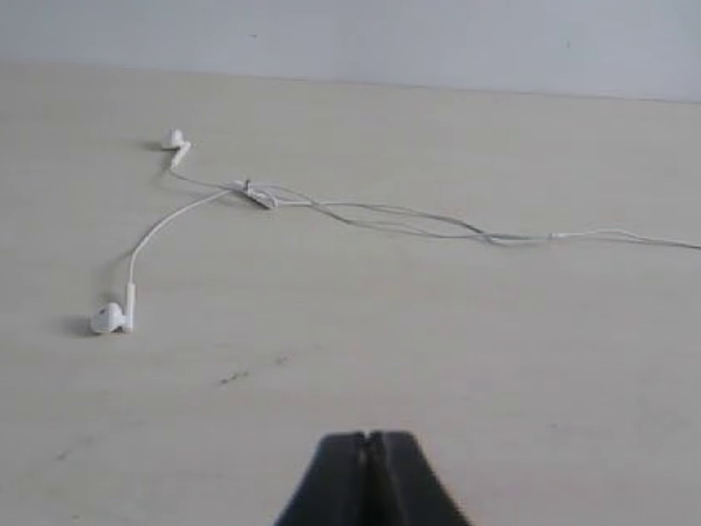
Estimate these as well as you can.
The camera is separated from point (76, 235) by 0.466 m.
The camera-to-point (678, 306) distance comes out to 0.452 m.
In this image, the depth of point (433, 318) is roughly 0.429 m.
